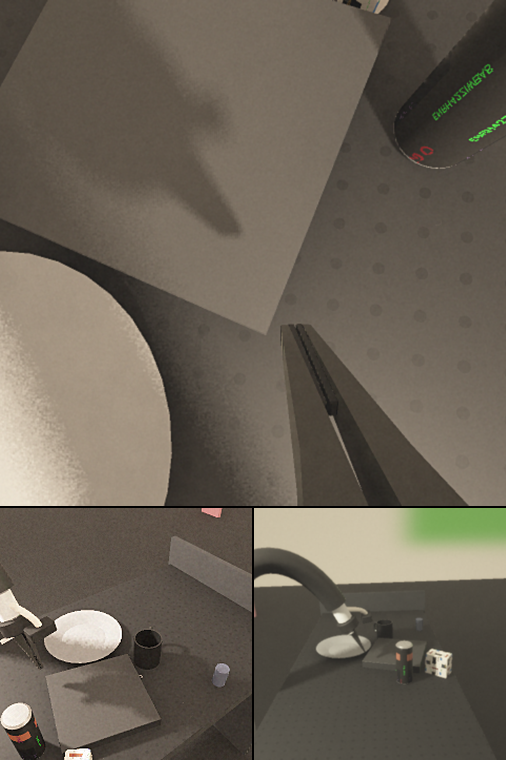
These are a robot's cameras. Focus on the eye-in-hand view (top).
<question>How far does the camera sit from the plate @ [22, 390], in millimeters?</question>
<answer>156 millimeters</answer>
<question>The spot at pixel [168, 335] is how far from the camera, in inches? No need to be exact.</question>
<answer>7 inches</answer>
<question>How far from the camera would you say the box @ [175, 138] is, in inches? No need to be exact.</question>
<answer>6 inches</answer>
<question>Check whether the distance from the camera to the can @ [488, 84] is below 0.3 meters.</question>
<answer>Yes</answer>
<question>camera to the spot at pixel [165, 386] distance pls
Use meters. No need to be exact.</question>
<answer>0.16 meters</answer>
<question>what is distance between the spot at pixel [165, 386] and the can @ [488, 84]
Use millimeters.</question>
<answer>225 millimeters</answer>
